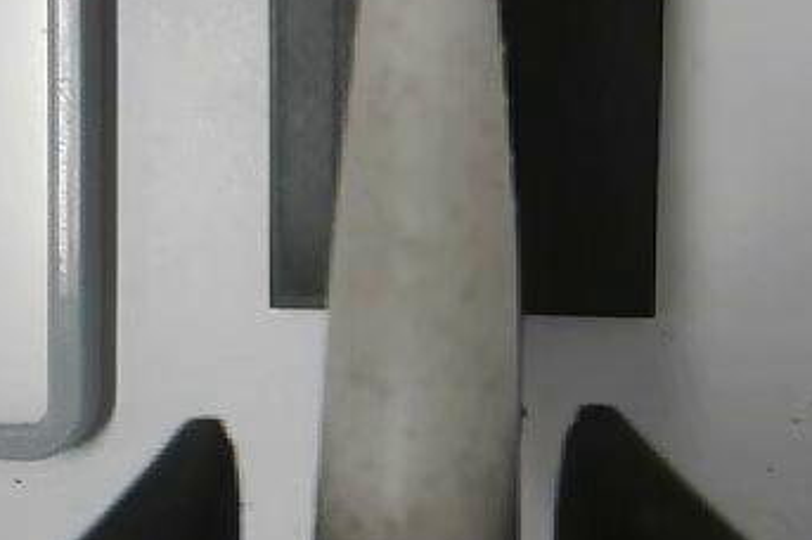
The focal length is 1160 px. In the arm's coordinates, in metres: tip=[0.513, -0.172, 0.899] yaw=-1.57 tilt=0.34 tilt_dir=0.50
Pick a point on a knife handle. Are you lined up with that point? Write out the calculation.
Knife handle: at (420, 335)
Where the gripper would land: (400, 508)
Error right in the image: about 0.005 m
Error up in the image: about 0.022 m
Image right, in the arm's axes = (cos(yaw), sin(yaw)) = (cos(-1.57), sin(-1.57)) = (0.001, -1.000)
Image up, in the arm's axes = (-sin(yaw), cos(yaw)) = (1.000, 0.001)
Move = error right * image right + error up * image up = 0.005 * (0.001, -1.000) + 0.022 * (1.000, 0.001) = (0.022, -0.005) m
New position = tip + move = (0.513, -0.172) + (0.022, -0.005) = (0.535, -0.177) m
Length of the move = sqrt(0.022^2 + (-0.005)^2) = 0.023 m
Lined up (within 0.02 m)? 0.023 >= 0.02, so no
